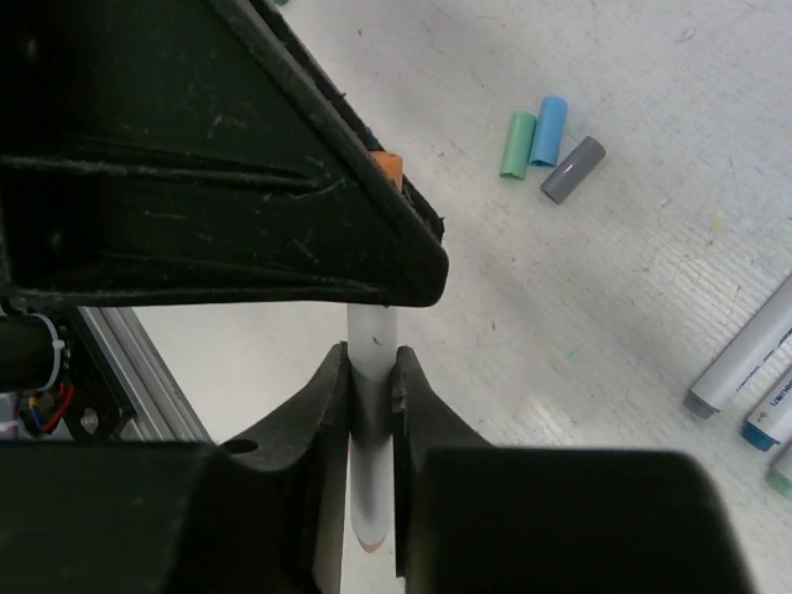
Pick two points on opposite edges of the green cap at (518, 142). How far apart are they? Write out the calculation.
Real span ≈ 3.1 cm
Edge pixels: (511, 178), (524, 113)
Span in the image = √((524 - 511)² + (178 - 113)²) = 66 px
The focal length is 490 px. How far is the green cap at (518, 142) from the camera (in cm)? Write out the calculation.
Depth = focal length · real span / span in the image = 490 · 3.1 / 66 = 23.0 cm
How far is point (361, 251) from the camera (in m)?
0.099
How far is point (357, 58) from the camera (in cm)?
28.4
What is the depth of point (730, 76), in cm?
19.8
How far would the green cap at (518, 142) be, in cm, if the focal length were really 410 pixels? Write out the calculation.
Depth = focal length · real span / span in the image = 410 · 3.1 / 66 = 19.3 cm
